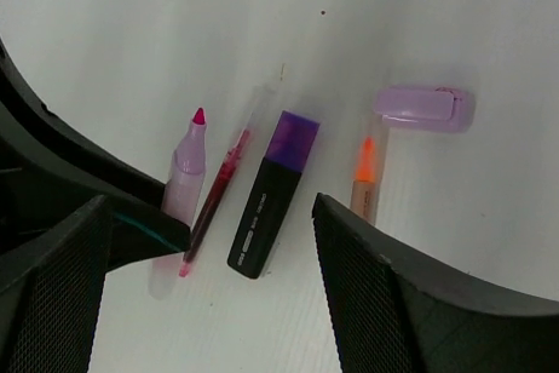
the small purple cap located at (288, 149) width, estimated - 1.0in
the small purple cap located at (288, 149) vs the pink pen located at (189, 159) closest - the pink pen
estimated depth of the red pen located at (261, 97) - 12.6in
